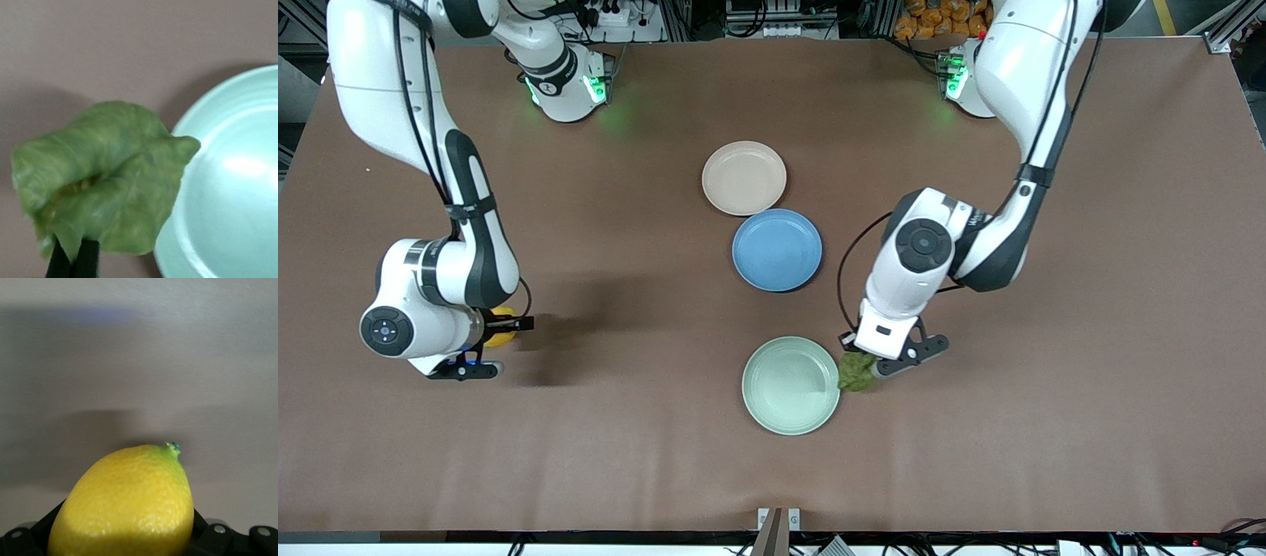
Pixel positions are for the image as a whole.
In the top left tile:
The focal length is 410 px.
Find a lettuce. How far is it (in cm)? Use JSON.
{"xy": [99, 180], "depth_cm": 18.0}
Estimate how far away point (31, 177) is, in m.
0.16
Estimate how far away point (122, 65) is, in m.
0.29
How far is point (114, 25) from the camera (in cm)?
29.0
